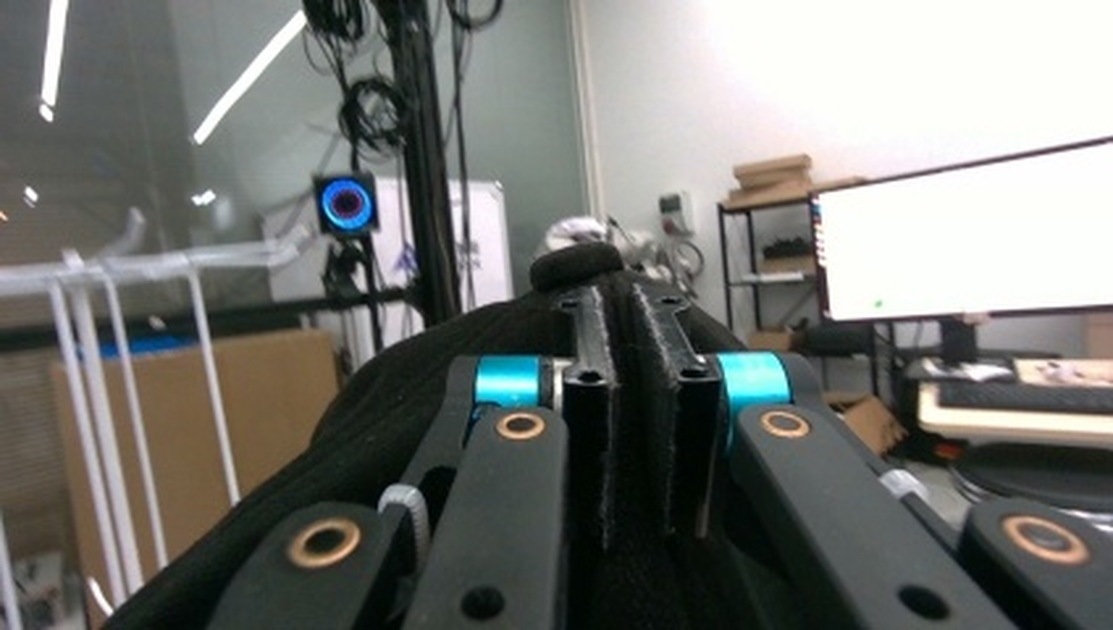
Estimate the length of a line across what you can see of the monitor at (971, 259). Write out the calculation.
True size ≈ 35.6 cm
Edge pixels: (956, 167), (982, 317)
Apparent size = √((982 − 956)² + (317 − 167)²) = 152 px
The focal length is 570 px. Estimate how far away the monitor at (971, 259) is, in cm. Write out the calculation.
Distance = focal length × true size ÷ apparent size = 570 × 35.6 ÷ 152 = 133.5 cm
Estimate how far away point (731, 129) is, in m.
3.20
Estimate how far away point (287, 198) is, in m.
2.66
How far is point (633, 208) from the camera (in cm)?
367.5
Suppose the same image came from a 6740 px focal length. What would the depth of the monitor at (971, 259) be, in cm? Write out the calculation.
Distance = focal length × true size ÷ apparent size = 6740 × 35.6 ÷ 152 = 1578.6 cm
